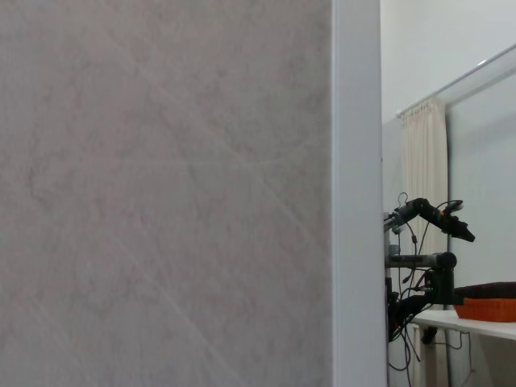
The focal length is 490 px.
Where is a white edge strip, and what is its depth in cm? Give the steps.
Position in the image: (357, 194)
Edges: (332, 193), (382, 193)
Size in pixels = 382 - 332 = 50 px
Physical size ≈ 5.8 cm
Distance = focal length * physical size / size in pixels = 490 * 5.8 / 50 = 56.8 cm
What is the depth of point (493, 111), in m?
3.60
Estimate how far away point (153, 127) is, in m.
0.50
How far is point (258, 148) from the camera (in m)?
0.52
